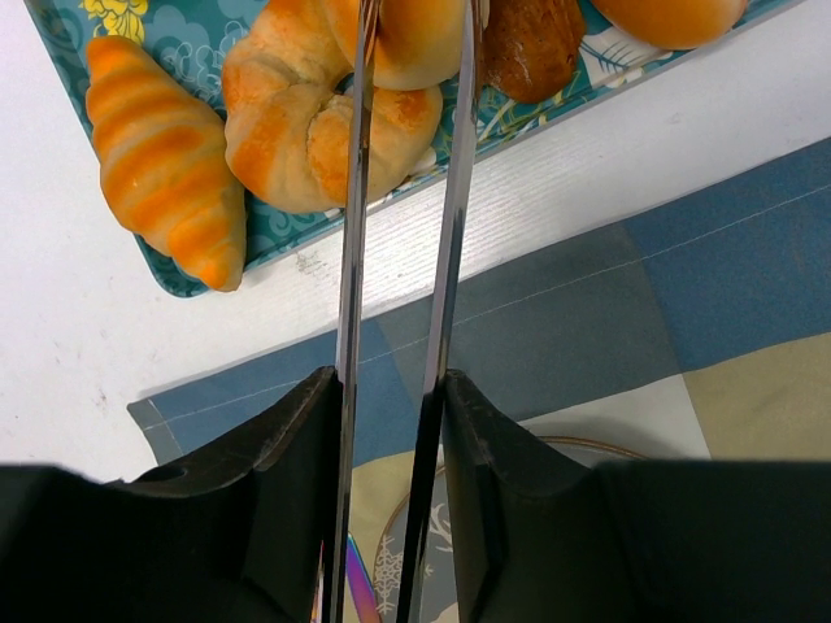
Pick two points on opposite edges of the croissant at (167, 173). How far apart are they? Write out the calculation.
Real size ≈ 13.9 cm
Edges: (126, 39), (200, 280)
Size in pixels = √((200 - 126)² + (280 - 39)²) = 252 px
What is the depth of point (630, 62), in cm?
22.8
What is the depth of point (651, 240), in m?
0.240
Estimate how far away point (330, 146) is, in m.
0.230
